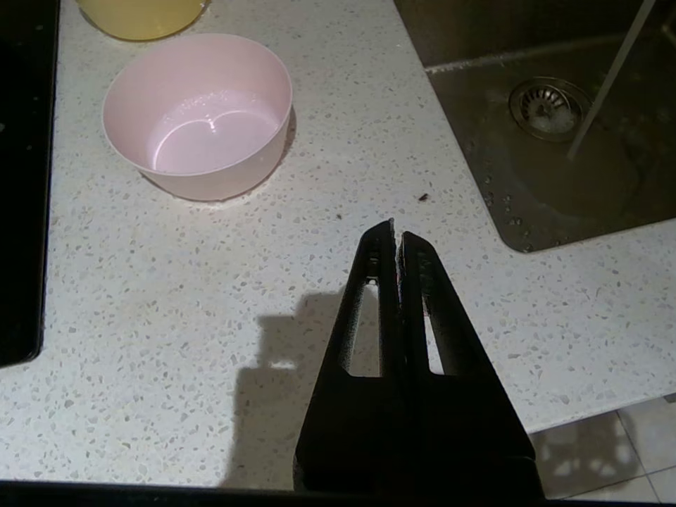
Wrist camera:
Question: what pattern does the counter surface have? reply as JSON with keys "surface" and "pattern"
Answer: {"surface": "counter", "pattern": "speckled"}

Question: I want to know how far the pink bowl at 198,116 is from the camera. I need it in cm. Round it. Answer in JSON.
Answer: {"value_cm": 34}

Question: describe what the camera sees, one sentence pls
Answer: A black gripper is over a speckled white kitchen counter with a pink bowl and part of a yellow container on it, next to a metal sink with water running.

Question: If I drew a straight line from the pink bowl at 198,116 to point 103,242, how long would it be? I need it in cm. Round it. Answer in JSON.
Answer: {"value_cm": 11}

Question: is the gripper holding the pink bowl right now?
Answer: No, the gripper isn't touching the pink bowl.

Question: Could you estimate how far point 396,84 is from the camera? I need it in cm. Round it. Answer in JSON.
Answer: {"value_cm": 36}

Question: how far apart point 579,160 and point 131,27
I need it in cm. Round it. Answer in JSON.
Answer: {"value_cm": 54}

